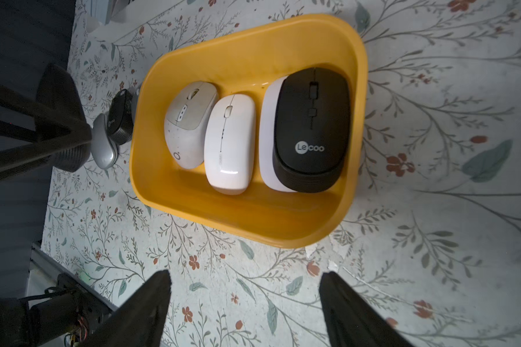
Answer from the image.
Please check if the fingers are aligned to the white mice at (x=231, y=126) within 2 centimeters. no
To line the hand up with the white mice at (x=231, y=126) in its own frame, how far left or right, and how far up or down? left: 0.8 inches, up: 1.3 inches
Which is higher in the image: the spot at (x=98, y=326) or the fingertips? the fingertips
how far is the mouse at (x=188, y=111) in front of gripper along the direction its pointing 7.1 inches
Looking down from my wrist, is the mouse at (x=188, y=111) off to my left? yes
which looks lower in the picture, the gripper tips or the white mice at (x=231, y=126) the gripper tips
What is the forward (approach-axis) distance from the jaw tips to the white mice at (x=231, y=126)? 5.9 inches
